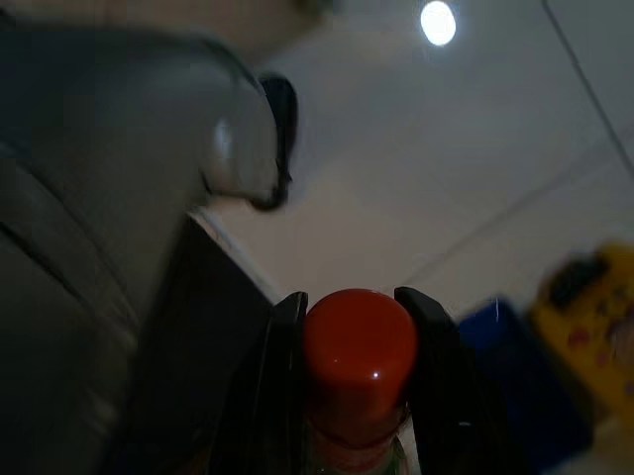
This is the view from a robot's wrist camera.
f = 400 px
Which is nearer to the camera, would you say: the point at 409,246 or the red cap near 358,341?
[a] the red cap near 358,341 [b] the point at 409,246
a
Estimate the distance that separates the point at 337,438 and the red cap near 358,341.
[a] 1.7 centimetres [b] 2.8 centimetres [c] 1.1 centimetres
b
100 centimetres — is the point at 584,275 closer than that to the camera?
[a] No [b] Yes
b
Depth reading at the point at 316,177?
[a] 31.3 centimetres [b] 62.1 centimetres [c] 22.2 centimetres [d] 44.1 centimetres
b
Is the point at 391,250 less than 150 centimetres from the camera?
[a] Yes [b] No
a
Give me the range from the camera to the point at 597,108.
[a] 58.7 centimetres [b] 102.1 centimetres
a
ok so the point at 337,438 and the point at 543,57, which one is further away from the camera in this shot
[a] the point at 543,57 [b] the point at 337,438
a
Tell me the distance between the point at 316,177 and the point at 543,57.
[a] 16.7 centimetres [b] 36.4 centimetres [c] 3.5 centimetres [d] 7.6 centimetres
b
